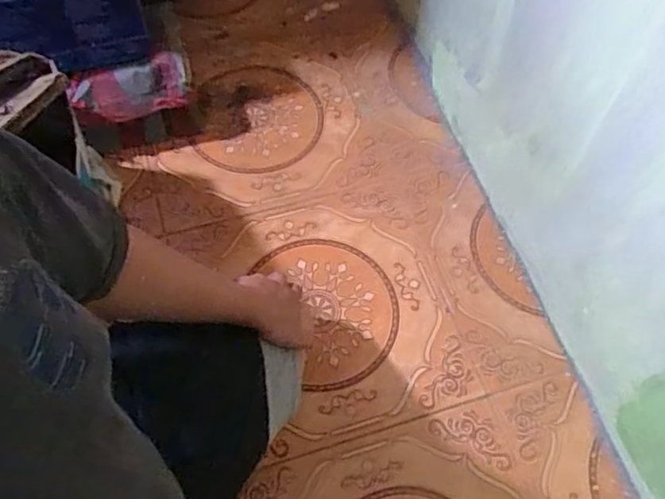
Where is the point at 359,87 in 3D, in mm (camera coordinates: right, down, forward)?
(51, -306, 1171)

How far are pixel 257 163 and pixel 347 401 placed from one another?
45.1cm

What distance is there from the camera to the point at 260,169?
1.09m

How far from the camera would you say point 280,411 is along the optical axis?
72.1 centimetres

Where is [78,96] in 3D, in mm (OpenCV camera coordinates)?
(-406, -244, 993)

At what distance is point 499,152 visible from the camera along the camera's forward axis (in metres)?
1.00

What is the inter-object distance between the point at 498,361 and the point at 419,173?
1.149 ft

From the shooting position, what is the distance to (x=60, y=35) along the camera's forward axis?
977 millimetres

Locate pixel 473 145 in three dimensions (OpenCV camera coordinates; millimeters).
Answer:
(247, -182, 1086)

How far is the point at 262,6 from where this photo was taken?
1.29m

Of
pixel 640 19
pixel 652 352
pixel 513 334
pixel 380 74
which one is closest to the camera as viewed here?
pixel 640 19

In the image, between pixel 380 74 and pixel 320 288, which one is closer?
pixel 320 288

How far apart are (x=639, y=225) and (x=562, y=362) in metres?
0.29

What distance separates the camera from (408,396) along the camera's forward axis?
90.2cm

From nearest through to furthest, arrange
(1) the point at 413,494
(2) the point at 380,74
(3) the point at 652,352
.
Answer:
(3) the point at 652,352
(1) the point at 413,494
(2) the point at 380,74

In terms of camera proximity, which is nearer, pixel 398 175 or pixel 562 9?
pixel 562 9

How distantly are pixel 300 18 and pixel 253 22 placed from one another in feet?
0.31

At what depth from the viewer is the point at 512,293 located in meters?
0.99

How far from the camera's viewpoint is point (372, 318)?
96.4 cm

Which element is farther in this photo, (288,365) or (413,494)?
(413,494)

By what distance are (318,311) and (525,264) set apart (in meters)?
0.34

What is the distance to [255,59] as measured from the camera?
121.3cm

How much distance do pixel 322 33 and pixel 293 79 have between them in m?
0.13
